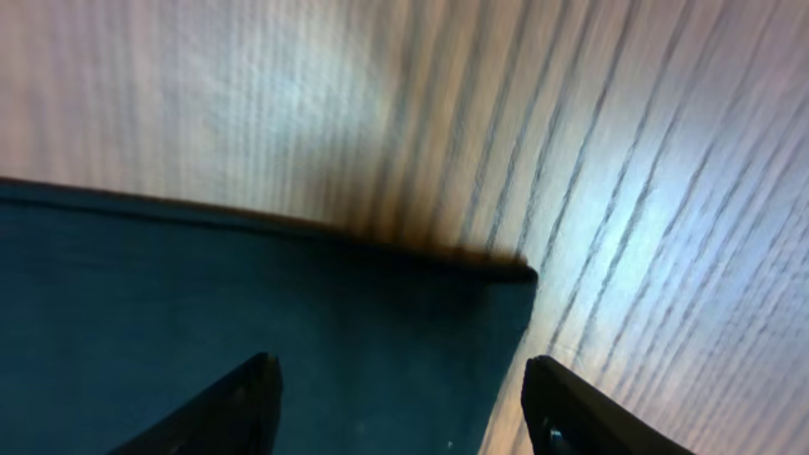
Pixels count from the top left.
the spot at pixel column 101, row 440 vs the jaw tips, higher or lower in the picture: lower
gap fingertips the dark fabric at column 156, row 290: 85 mm
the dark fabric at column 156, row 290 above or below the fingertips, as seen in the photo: above
